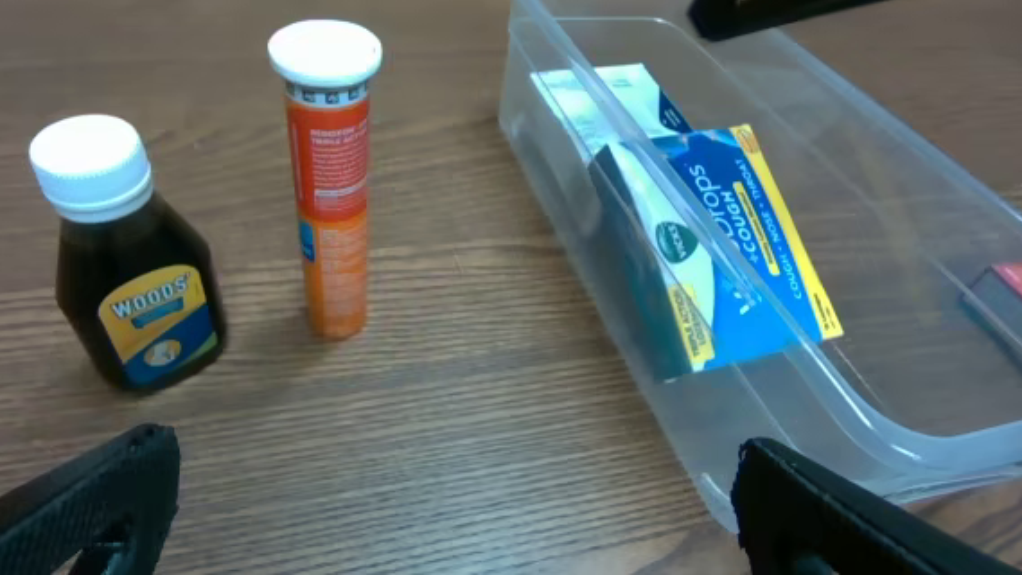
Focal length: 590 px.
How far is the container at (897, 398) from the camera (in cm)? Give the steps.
Real size ≈ 16.0 cm
Edges: (598, 310), (919, 137)
Size in pixels = √((919 − 598)² + (310 − 137)²) = 365 px
Depth = focal length × real size ÷ size in pixels = 590 × 16.0 ÷ 365 = 25.9 cm
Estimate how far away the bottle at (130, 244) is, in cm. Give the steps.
Real size ≈ 4.5 cm
Edges: (56, 282), (181, 219)
Size in pixels = √((181 − 56)² + (282 − 219)²) = 140 px
Depth = focal length × real size ÷ size in pixels = 590 × 4.5 ÷ 140 = 19.0 cm
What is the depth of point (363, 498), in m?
0.22
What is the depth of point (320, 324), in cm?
25.7
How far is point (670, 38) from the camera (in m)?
0.37
